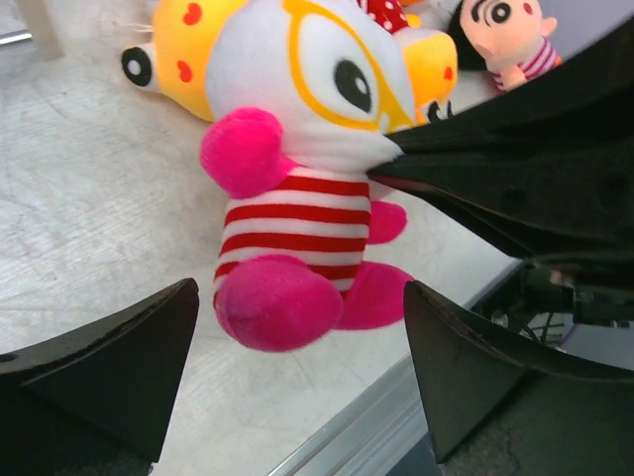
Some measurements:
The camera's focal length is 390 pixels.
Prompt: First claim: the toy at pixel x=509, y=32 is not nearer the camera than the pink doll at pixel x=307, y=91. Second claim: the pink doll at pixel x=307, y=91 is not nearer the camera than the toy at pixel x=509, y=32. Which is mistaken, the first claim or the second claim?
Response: the second claim

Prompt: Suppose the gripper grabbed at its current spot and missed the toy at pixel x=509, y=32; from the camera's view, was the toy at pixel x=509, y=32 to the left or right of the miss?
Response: right

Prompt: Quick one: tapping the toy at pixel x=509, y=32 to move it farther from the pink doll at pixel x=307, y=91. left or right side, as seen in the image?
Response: left

